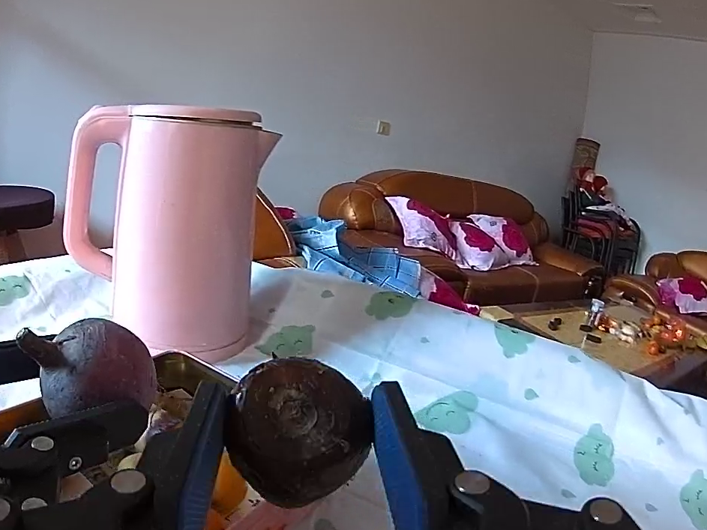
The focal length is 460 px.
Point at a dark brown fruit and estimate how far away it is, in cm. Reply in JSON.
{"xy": [300, 423], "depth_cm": 11.1}
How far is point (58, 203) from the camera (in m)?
2.169
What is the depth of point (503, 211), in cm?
320.8
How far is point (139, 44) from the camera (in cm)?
213.2
